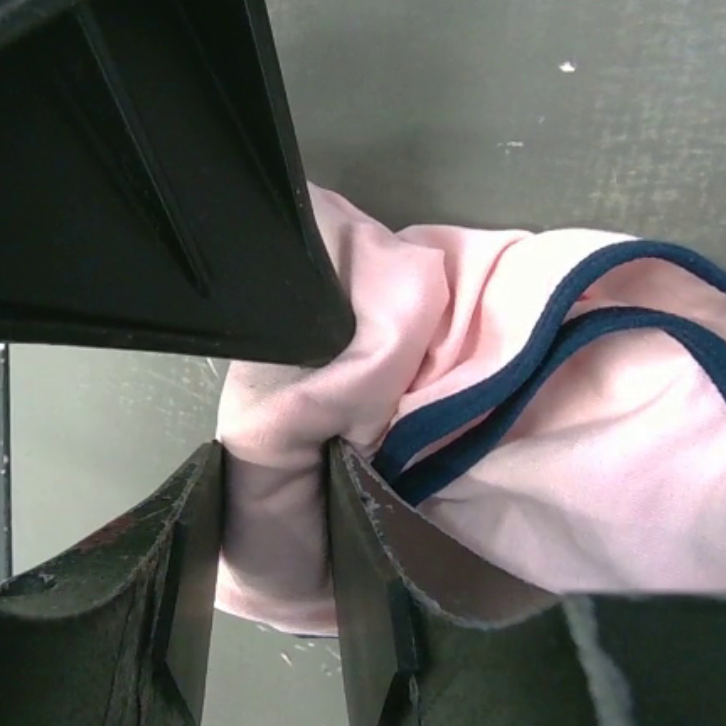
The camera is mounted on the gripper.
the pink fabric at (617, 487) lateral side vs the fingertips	right
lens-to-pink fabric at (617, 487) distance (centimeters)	11.7
